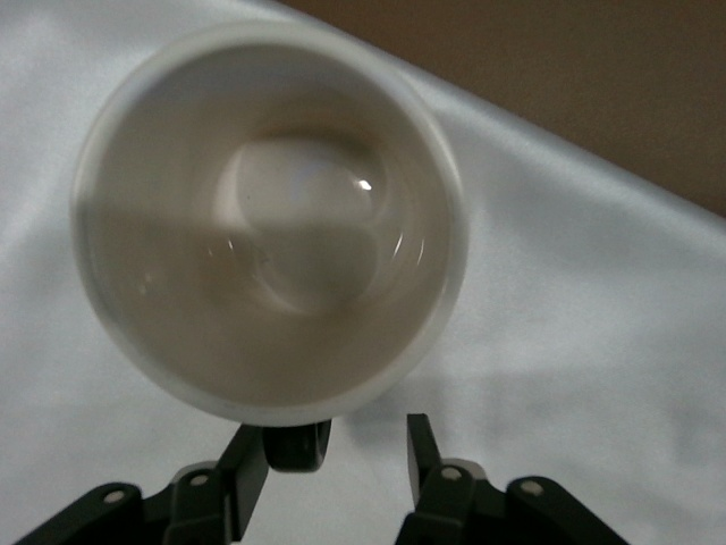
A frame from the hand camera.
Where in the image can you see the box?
Can't see any box.

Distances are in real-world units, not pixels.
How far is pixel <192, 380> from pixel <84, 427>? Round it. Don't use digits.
Thirteen centimetres.

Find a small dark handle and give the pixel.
<297, 446>

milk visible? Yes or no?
No.

